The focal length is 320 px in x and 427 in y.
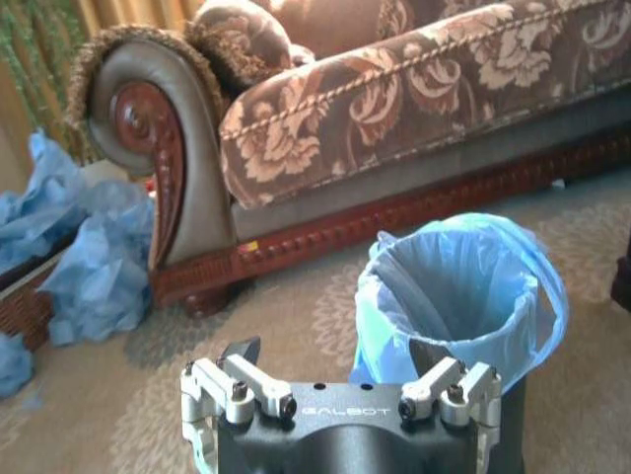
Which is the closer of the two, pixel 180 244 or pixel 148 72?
pixel 148 72

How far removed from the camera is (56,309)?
3.541 feet

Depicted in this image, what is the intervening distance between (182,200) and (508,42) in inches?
35.09

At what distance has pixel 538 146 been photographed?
96.6cm

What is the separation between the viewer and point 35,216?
43.68 inches

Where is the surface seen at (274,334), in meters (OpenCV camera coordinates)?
(-0.125, 0.192, 0.879)

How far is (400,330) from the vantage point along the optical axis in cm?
38.8

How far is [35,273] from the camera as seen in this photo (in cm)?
107.4

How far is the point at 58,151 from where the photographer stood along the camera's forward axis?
1.303 metres

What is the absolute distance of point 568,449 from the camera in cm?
51.2

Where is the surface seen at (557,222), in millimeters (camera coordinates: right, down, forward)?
(719, -40, 968)

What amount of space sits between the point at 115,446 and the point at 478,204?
105.6 cm

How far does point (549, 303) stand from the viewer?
402 mm

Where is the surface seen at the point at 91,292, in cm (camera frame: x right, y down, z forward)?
(-69.5, 11.9, 96.6)

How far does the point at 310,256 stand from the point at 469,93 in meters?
0.537

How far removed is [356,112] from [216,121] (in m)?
0.366

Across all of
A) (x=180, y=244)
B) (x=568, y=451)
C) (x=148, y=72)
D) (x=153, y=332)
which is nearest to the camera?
(x=568, y=451)

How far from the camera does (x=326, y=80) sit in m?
0.791

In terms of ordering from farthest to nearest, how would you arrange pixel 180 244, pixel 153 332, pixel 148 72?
pixel 153 332
pixel 180 244
pixel 148 72

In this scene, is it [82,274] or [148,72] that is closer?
[148,72]

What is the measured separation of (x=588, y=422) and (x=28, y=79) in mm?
2081

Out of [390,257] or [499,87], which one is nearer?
[390,257]

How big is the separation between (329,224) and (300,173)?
182 millimetres
